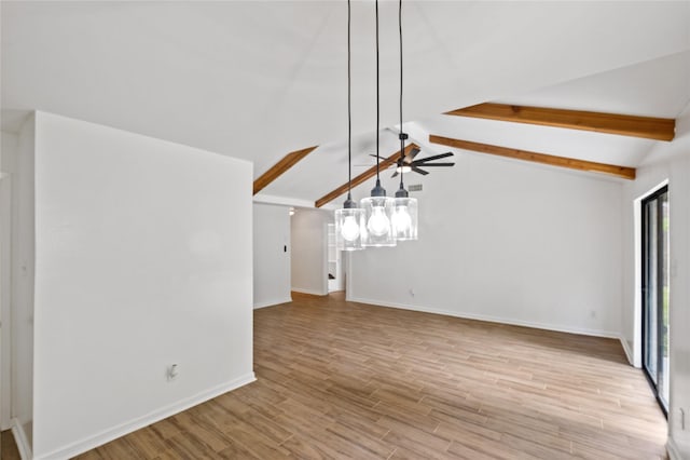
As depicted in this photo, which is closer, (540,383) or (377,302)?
(540,383)

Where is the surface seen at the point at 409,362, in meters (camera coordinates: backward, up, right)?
(-3.97, -1.73, 0.84)

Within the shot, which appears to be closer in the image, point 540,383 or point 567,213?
point 540,383

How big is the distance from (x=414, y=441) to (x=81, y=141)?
3.46 metres

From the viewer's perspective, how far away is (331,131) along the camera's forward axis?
3021 mm

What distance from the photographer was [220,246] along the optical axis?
3.19 meters

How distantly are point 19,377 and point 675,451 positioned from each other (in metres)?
5.01

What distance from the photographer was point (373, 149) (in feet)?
19.6

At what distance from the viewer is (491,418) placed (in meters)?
2.71

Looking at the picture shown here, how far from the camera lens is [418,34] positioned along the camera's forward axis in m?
1.66

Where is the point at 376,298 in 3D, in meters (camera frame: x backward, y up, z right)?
(-7.48, -1.69, 0.79)

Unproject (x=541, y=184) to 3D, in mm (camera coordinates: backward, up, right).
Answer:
(-5359, 812, 3486)

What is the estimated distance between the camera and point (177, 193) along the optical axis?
112 inches

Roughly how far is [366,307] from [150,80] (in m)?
6.16

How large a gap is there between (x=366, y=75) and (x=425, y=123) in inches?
117

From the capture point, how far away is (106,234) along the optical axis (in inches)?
95.0

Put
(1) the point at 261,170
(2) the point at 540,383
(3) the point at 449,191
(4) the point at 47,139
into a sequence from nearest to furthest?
(4) the point at 47,139
(2) the point at 540,383
(1) the point at 261,170
(3) the point at 449,191

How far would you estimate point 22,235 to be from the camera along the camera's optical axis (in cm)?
241

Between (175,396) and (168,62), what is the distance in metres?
2.78

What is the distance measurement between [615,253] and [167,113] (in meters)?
6.26

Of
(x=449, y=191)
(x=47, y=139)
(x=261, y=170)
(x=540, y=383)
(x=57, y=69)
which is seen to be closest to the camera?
(x=57, y=69)

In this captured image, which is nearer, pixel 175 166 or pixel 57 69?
pixel 57 69

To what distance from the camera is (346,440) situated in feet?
7.92
